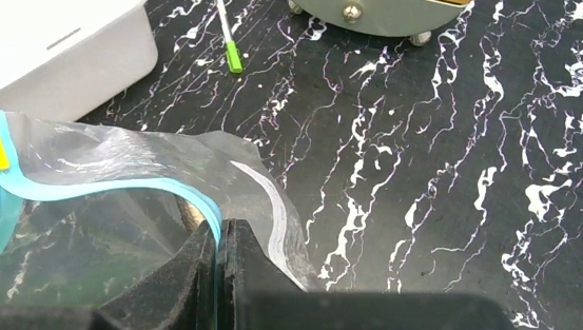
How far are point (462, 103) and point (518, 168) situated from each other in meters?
0.091

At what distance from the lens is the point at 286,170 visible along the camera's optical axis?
504 millimetres

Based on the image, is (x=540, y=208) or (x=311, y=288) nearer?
(x=311, y=288)

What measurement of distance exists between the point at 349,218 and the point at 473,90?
21.1 centimetres

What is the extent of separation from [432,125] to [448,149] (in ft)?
0.103

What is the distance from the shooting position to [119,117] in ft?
1.745

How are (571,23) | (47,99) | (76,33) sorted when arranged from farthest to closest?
(571,23), (47,99), (76,33)

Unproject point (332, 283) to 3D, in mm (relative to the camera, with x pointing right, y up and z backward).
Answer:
(40, -117, -456)

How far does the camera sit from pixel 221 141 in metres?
0.512

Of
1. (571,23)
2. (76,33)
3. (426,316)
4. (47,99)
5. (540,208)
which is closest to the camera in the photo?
(426,316)

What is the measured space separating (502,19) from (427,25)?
0.439 feet

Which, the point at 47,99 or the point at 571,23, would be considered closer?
the point at 47,99

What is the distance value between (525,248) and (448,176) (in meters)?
0.099

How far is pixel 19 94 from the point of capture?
40.2 centimetres

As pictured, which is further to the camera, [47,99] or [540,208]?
[540,208]

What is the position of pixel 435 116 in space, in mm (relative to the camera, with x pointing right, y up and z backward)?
(159, 54, -529)

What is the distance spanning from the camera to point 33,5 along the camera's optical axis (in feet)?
1.930

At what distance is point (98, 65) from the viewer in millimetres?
454

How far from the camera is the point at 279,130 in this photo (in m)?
0.524

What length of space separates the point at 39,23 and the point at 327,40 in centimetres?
37.9

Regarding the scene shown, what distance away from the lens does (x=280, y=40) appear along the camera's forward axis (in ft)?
1.879

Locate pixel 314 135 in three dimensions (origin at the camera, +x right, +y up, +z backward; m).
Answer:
(0.025, 0.033, -0.521)

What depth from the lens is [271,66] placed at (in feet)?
1.827
